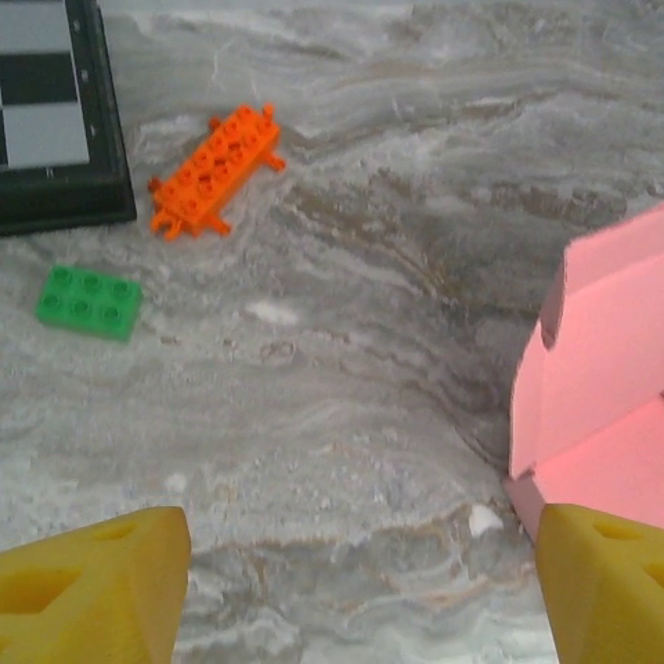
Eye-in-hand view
How big is the gap between the gripper tips and the orange block at (188,201)?
=> 28.4cm
Does the end effector need a leftward or rightward shift to align with the pink thin-card paper box at (625,432)?
=> right
Distance the end effector must still advance to draw level with the green block at (80,300)?
=> 20.4cm
How far do I need to slide sideways to line up with the green block at (80,300)?
=> left by 15.3cm
How much does the wrist need to advance for the fingertips to be even with the pink thin-card paper box at (625,432)?
=> 23.5cm
